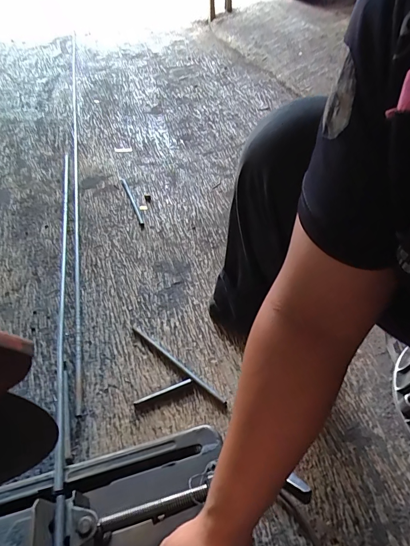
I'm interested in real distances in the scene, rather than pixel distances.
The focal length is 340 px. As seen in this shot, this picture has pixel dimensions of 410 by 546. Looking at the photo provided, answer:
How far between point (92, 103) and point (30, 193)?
2.416ft

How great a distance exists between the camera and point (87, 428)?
0.592 m

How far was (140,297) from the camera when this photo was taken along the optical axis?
79.0 centimetres

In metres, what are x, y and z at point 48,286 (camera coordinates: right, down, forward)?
(-0.378, 0.032, 0.814)

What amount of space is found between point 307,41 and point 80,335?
1936 millimetres

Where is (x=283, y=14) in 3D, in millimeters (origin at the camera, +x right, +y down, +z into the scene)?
(498, -1650, 2147)

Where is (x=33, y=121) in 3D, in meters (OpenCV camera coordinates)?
(-0.739, -0.653, 1.453)

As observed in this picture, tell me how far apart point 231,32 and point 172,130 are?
136.7cm

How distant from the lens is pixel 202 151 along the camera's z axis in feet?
4.081

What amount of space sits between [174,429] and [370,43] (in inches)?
22.98

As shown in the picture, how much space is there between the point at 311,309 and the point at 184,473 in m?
0.345

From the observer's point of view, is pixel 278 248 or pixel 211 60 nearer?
pixel 278 248

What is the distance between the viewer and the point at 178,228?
0.948 meters

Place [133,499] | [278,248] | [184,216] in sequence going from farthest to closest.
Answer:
1. [184,216]
2. [133,499]
3. [278,248]

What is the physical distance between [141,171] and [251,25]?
5.734 ft

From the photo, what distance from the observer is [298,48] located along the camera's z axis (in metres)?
1.794

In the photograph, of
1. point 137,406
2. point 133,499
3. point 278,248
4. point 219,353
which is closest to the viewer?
point 278,248

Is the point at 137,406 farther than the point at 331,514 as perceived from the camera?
Yes

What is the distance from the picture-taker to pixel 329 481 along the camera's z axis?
528mm

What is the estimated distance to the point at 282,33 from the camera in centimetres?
201.3

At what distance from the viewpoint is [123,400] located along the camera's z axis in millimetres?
625

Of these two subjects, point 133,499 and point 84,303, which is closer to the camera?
point 133,499

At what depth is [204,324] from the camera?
2.405 ft
